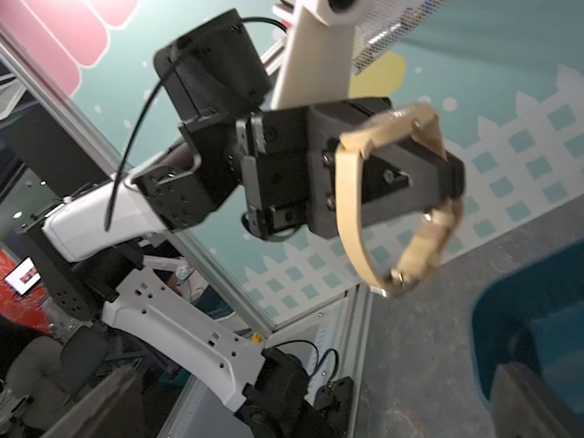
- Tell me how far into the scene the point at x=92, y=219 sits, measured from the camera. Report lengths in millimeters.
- about 421 millimeters
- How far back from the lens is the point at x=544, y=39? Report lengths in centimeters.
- about 51.1 centimeters
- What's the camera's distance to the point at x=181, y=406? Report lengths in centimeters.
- about 102.8 centimeters
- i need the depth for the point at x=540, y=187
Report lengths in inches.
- about 24.2 inches
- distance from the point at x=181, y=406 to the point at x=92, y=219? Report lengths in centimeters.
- about 73.1 centimeters
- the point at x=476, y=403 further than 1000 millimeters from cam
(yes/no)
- no
